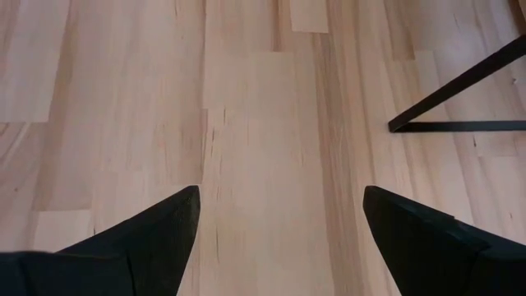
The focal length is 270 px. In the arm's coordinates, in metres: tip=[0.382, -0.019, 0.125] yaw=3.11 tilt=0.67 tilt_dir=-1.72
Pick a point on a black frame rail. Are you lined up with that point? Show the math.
Black frame rail: at (512, 52)
Spot straight below the gripper: (259, 216)
Gap right in the image ≈ 0.130 m
Gap up in the image ≈ 0.081 m
Image right, in the arm's axes = (cos(yaw), sin(yaw)) = (cos(3.11), sin(3.11)) = (-1.000, 0.032)
Image up, in the arm's axes = (-sin(yaw), cos(yaw)) = (-0.032, -1.000)
Move = gap right × image right + gap up × image up = 0.130 × (-1.000, 0.032) + 0.081 × (-0.032, -1.000) = (-0.133, -0.077) m
Goal = tip + move = (0.382, -0.019) + (-0.133, -0.077) = (0.249, -0.096) m
Length of the move = √((-0.133)² + (-0.077)²) = 0.154 m
Lined up (within 0.02 m)? 0.154 ≥ 0.02, so no
